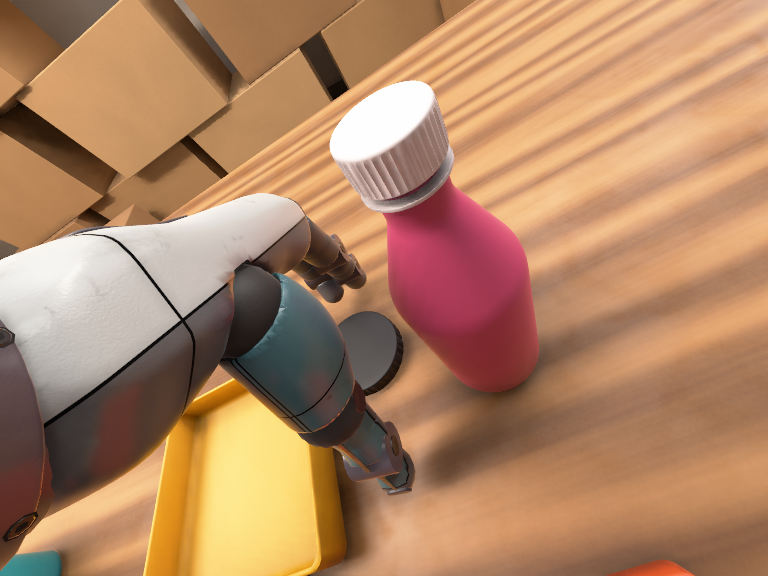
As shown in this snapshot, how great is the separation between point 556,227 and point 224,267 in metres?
0.231

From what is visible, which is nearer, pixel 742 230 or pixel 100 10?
pixel 742 230

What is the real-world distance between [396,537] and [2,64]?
208.1 centimetres

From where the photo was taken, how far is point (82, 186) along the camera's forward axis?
1599 mm

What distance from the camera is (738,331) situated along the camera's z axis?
0.157 m

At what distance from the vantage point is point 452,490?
17.7 cm

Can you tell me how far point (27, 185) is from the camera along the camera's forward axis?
1531 mm

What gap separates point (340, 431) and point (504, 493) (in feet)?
0.365

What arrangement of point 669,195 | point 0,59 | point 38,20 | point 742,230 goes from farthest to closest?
point 38,20
point 0,59
point 669,195
point 742,230

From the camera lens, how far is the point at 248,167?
1.841 feet

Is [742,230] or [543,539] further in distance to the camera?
[742,230]

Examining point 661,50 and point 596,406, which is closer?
point 596,406

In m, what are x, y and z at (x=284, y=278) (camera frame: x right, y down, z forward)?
(-0.033, -0.003, 0.102)

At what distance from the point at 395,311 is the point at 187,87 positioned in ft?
5.665

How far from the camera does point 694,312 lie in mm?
169

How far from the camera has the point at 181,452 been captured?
26.0 cm

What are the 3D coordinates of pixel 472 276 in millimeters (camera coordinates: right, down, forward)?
(30, -4, 104)

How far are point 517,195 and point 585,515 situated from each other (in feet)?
0.727

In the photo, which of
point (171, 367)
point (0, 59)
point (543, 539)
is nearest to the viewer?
point (171, 367)

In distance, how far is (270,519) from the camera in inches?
8.30

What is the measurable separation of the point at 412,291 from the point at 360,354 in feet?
0.443

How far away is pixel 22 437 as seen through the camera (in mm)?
46

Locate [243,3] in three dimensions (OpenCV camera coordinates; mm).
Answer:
(-588, -1191, 1280)
